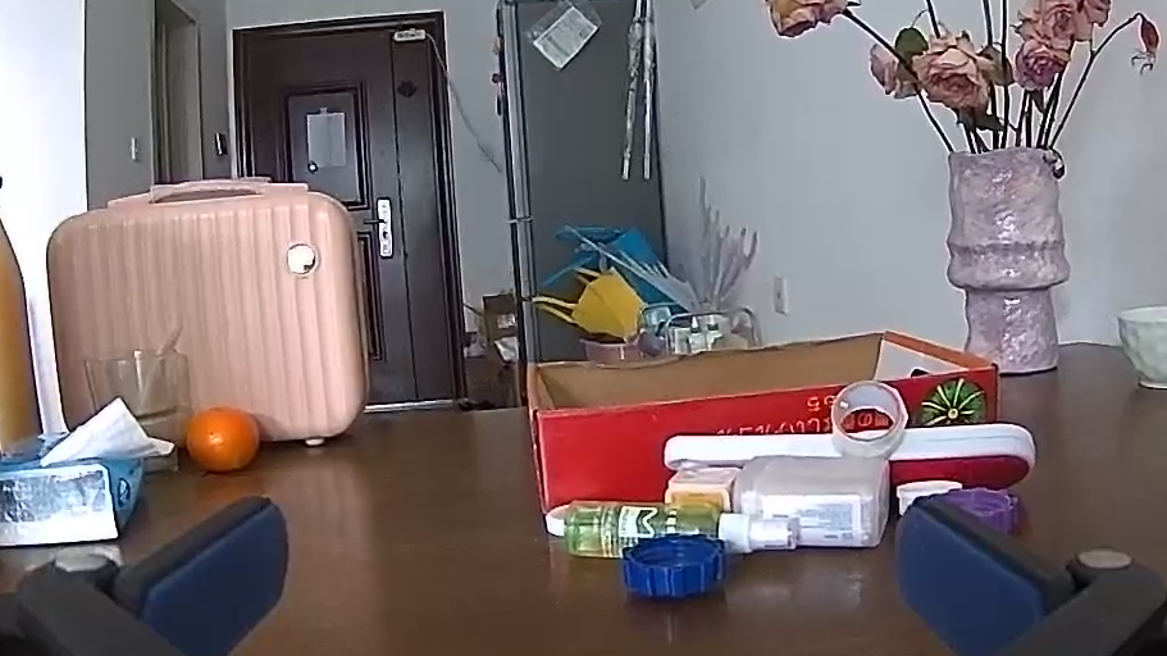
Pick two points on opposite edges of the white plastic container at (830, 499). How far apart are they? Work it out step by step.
True span ≈ 8.7 cm
Edges: (733, 502), (889, 502)
Span in pixels = 889 − 733 = 156 px
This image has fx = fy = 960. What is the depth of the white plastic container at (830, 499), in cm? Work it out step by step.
Distance = focal length × true span ÷ span in pixels = 960 × 8.7 ÷ 156 = 53.5 cm
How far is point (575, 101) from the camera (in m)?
3.477
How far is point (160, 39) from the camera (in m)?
3.881
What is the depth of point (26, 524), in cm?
55.2
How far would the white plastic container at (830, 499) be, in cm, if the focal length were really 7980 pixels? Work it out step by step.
Distance = focal length × true span ÷ span in pixels = 7980 × 8.7 ÷ 156 = 445.0 cm
